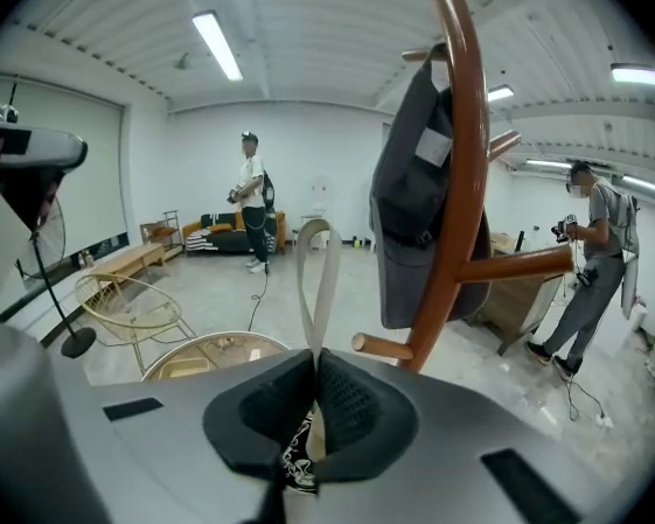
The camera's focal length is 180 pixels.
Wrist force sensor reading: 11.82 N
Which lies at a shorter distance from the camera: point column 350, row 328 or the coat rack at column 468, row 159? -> the coat rack at column 468, row 159
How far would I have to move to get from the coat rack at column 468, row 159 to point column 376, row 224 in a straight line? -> My estimate is 10 cm.
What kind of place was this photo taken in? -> A white-walled indoor room
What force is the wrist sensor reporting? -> The wrist force sensor reports 11.82 N.
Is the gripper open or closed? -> The gripper looks closed, with its jaws together around a light-coloured strap.
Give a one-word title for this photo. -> Workspace
